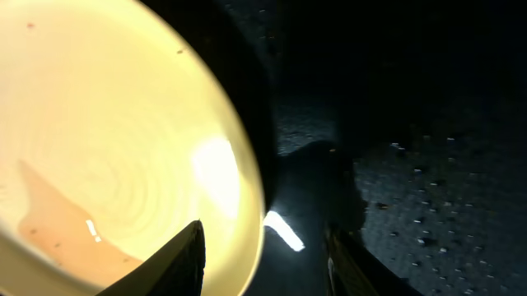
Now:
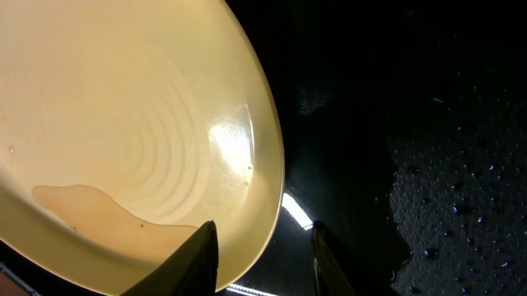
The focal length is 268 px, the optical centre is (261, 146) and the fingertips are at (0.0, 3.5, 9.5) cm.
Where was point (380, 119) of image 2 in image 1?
[348, 162]
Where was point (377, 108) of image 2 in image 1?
[345, 153]
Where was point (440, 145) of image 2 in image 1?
[402, 184]
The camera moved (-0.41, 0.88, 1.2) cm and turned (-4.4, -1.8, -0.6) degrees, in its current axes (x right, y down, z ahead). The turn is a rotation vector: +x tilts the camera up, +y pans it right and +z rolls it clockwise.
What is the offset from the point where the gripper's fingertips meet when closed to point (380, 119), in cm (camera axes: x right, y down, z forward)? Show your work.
Match in image 1: (348, 162)
Lens distortion: small
With the camera's turn undone = (348, 162) rotated by (4.4, 1.8, 0.6) degrees = (357, 142)
Parallax in x = 357 - 380 = -23 px
Pixels from centre = 357 - 261 = 96 px
Depth = (focal length × move right - pixels from centre × move ahead) / parallax = (268 × (-0.41) - 96 × 1.2) / (-23) = (-109.88 - 115.2) / (-23) = -225.08 / (-23) = 9.8 cm
Right of the camera = (x - centre x) × depth / focal length = (380 - 261) × 9.8 / 268 = 4.4 cm
Down from the camera = (y - centre y) × depth / focal length = (119 - 146) × 9.8 / 268 = -1.0 cm
Offset = (right, down, depth) - fingertips = (4.4, -1.0, 9.8) - (0.0, 3.5, 9.5) = (4.4, -4.5, 0.3) cm
Is that point where the fingertips would close? no
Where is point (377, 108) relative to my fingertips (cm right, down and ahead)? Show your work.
Match in image 1: (345, 153)
Lens distortion: small
With the camera's turn undone = (345, 153) rotated by (4.4, 1.8, 0.6) degrees = (354, 133)
Parallax in y = 133 - 108 = 25 px
Pixels from centre = 133 - 146 = -13 px
Depth = (focal length × move down - pixels from centre × move ahead) / parallax = (268 × 0.88 - (-13) × 1.2) / 25 = (235.84 - (-15.6)) / 25 = 251.44 / 25 = 10.1 cm
Right of the camera = (x - centre x) × depth / focal length = (377 - 261) × 10.1 / 268 = 4.4 cm
Down from the camera = (y - centre y) × depth / focal length = (108 - 146) × 10.1 / 268 = -1.4 cm
Offset = (right, down, depth) - fingertips = (4.4, -1.4, 10.1) - (0.0, 3.5, 9.5) = (4.4, -4.9, 0.6) cm
Is that point where the fingertips would close? no
